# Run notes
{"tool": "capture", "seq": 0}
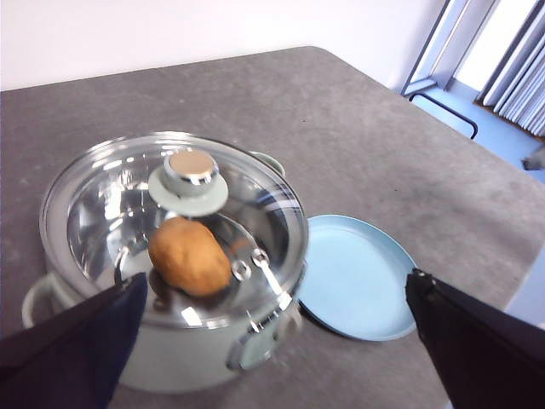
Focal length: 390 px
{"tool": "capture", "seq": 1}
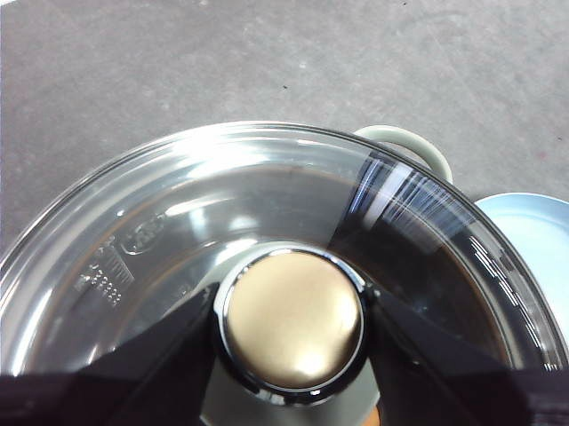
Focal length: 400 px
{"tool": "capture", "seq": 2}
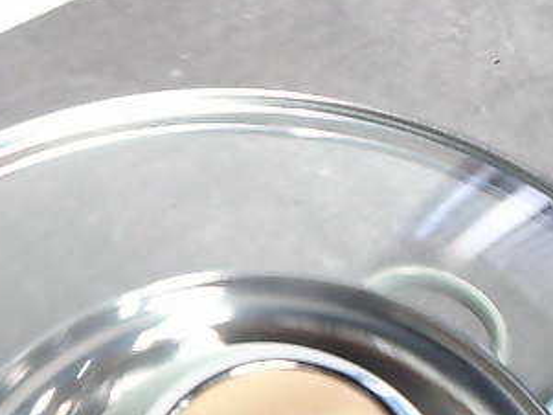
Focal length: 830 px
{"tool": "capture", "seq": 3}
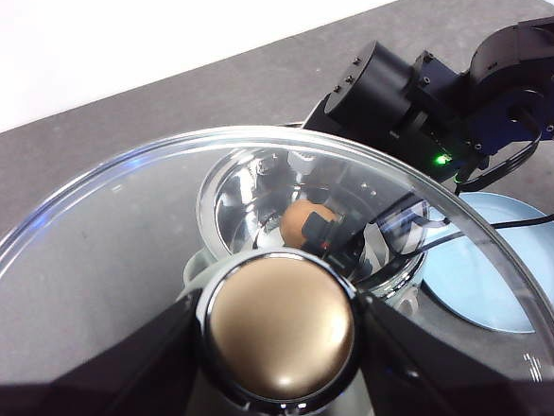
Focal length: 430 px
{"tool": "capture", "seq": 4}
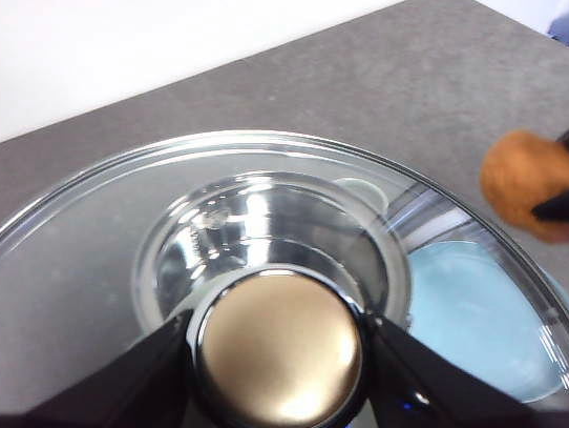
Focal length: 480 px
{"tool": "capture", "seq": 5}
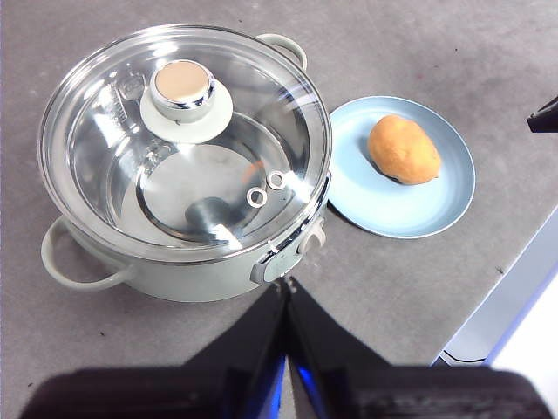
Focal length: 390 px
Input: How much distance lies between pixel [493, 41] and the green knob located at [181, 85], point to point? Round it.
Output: Around 55 cm
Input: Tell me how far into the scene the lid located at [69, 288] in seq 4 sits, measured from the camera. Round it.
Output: Around 55 cm
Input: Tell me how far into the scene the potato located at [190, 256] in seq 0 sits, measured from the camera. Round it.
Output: Around 38 cm
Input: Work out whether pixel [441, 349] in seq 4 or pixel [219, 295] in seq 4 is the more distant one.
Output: Pixel [441, 349] in seq 4
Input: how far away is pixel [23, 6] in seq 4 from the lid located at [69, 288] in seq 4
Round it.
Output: Around 38 cm
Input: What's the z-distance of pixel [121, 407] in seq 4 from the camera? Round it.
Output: Around 8 cm
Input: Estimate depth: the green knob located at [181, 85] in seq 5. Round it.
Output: Around 29 cm
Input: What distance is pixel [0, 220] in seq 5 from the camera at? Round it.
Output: Around 44 cm
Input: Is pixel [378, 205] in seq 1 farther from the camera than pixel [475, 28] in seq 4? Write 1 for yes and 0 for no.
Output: 0
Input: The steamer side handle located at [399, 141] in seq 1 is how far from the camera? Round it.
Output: Around 25 cm
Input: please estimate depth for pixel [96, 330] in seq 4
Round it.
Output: Around 52 cm
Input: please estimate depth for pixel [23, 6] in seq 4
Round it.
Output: Around 63 cm
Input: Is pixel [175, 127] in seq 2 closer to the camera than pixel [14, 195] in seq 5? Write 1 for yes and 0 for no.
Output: 1
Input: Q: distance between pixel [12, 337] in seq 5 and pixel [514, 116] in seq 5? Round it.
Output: Around 67 cm
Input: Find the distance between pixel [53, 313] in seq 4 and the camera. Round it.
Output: Around 53 cm
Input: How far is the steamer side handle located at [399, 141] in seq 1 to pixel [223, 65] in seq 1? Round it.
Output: Around 27 cm
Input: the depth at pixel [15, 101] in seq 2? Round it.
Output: Around 64 cm
